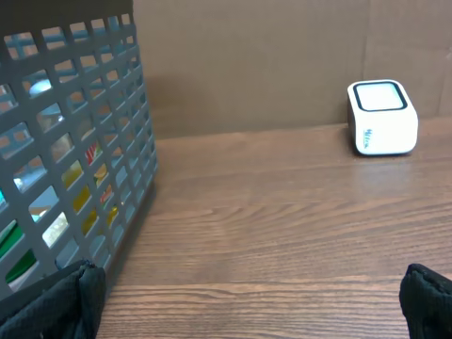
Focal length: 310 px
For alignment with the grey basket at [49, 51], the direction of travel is left.
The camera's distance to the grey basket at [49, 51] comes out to 0.20 meters.
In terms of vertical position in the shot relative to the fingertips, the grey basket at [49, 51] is further up.
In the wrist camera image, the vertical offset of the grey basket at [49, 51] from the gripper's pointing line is 0.05 meters up.
